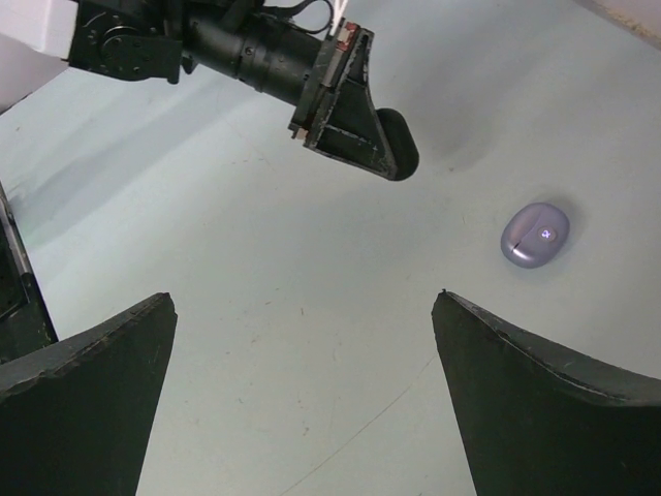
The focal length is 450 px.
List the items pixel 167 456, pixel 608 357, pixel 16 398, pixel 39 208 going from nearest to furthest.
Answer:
pixel 16 398 → pixel 608 357 → pixel 167 456 → pixel 39 208

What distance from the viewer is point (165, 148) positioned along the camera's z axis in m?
0.556

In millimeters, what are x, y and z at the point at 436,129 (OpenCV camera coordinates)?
(114, -129, 490)

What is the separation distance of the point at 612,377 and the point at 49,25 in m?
0.352

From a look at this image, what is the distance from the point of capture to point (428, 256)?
0.436m

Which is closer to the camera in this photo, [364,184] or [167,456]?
[167,456]

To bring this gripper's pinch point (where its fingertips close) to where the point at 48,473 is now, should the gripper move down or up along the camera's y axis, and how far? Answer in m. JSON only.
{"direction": "down", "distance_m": 0.021}

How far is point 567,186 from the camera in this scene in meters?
0.438

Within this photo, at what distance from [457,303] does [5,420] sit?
110 millimetres

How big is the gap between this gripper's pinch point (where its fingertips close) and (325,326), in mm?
285

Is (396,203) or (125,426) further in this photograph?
(396,203)

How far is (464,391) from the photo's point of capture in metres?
0.123

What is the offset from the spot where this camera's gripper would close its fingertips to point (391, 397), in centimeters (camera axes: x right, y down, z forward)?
(6.2, 11.3, 24.3)

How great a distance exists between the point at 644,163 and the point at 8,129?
0.808 m

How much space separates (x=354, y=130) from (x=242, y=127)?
22.6 centimetres

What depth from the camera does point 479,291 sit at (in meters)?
0.414

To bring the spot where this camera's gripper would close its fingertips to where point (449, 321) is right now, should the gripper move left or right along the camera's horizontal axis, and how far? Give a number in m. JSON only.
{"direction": "right", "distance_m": 0.045}

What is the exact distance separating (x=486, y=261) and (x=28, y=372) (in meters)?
0.400

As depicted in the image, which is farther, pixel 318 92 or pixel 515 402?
pixel 318 92

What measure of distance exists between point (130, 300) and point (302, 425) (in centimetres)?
23.6

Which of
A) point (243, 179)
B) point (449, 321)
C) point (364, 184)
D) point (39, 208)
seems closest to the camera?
point (449, 321)

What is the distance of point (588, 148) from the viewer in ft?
1.477

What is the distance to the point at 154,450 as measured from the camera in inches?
16.18

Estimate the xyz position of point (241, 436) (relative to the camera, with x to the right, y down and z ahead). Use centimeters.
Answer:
(-8.3, 17.3, 40.2)

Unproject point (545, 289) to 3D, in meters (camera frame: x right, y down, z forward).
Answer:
(0.190, 0.037, 0.404)

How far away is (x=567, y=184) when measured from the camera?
43.9 cm

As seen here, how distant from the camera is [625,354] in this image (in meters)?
0.373
